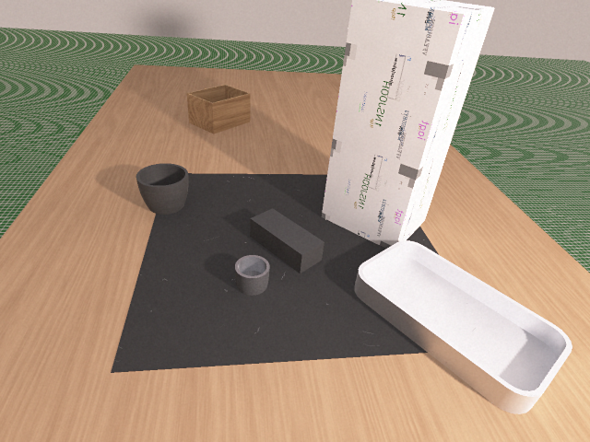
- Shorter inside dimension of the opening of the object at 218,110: 0.060 m
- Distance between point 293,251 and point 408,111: 0.167 m
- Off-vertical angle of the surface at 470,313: 90 degrees
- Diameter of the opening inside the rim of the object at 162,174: 0.050 m
